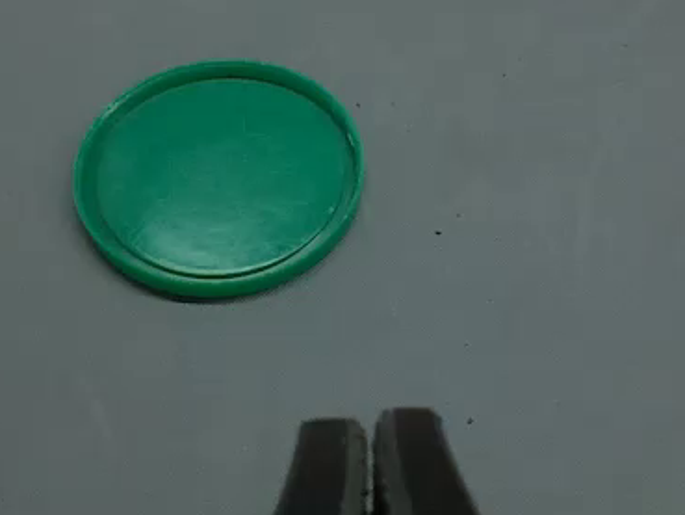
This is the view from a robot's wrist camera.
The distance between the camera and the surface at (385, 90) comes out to 0.354 m.
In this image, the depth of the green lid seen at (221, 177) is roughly 0.332 m.
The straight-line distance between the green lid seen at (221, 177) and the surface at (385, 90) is 0.061 m.
